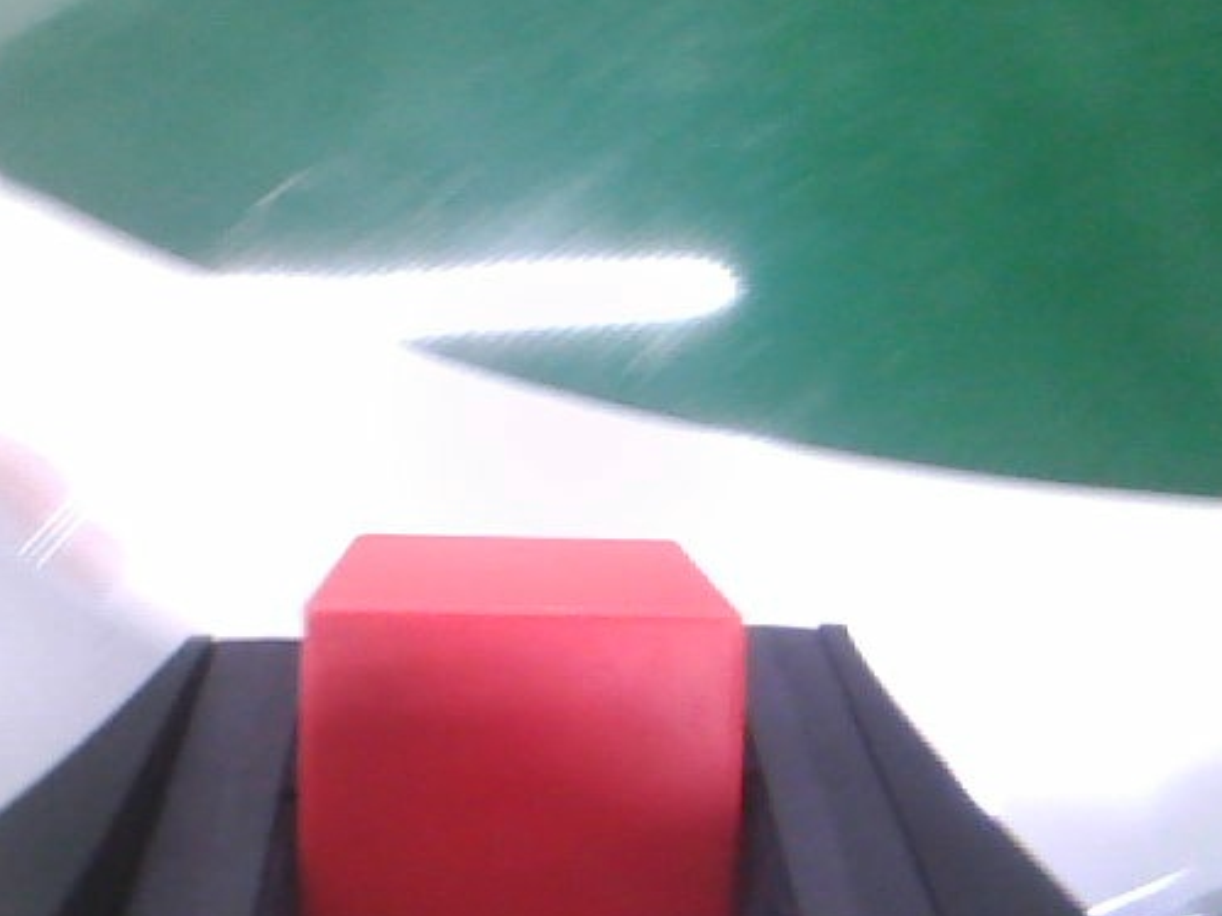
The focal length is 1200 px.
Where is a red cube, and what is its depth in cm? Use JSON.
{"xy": [525, 704], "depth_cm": 9.1}
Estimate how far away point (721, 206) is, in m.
0.450
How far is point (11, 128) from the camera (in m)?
0.476
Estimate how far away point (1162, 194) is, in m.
0.446
